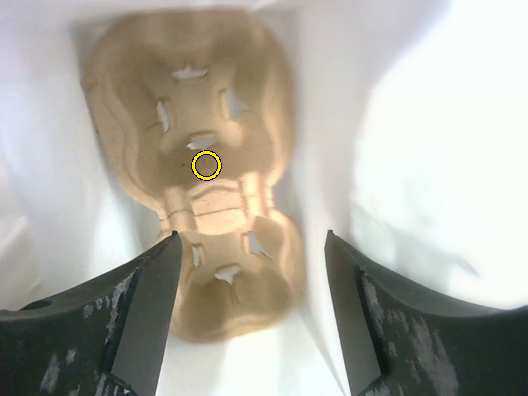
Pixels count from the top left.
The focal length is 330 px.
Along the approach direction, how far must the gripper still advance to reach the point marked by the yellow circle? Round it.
7 centimeters.

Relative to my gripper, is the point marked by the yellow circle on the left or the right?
Left.

